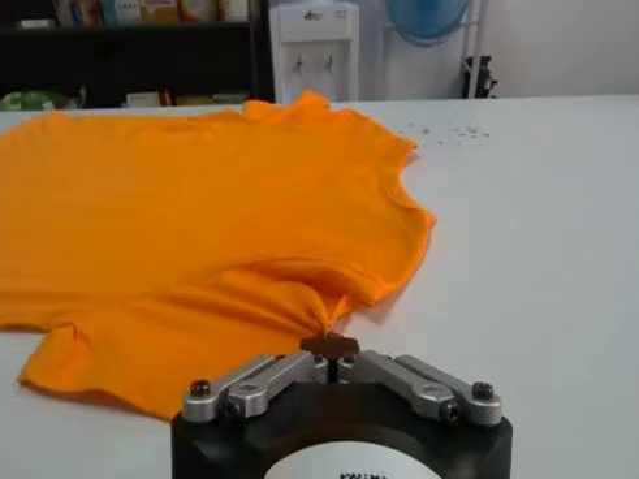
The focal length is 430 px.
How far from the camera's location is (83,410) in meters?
0.20

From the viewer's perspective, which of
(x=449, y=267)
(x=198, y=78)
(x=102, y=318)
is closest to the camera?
(x=102, y=318)

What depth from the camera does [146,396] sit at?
19.9 cm

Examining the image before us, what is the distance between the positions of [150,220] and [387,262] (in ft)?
0.65

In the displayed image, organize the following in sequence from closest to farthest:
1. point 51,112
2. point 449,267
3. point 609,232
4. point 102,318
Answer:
1. point 102,318
2. point 449,267
3. point 609,232
4. point 51,112

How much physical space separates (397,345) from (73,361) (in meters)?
0.17

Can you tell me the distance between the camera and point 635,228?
0.32 meters

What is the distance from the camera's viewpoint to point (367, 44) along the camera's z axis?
169.4 cm

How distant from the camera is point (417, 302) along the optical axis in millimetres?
255

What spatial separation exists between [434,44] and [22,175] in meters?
1.66

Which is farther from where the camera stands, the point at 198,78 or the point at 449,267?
the point at 198,78

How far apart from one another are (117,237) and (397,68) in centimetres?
171.5

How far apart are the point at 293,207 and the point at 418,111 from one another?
326 mm

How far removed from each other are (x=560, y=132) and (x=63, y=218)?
53.5cm

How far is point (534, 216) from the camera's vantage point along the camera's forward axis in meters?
0.34

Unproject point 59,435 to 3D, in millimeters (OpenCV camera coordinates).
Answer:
(-116, 87, 184)

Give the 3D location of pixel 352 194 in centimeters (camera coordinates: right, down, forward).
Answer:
(2.8, -3.9, 37.5)

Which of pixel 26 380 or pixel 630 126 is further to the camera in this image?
pixel 630 126

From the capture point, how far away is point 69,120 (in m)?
0.60

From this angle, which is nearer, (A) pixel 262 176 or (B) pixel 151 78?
(A) pixel 262 176

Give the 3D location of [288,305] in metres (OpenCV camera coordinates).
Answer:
(-0.018, 0.038, 0.244)

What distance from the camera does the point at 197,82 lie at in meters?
1.84

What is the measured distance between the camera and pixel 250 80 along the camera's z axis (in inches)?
72.06
